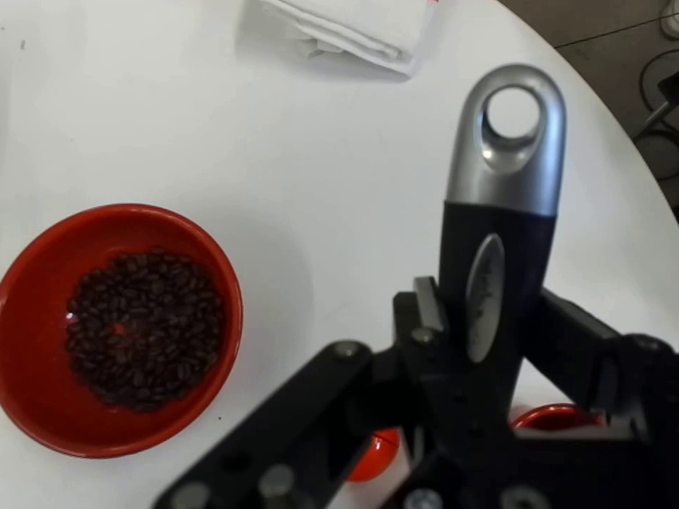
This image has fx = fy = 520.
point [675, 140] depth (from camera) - 124.1 centimeters
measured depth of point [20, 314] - 36.6 centimeters
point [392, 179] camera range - 42.3 centimeters
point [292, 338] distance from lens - 39.5 centimeters
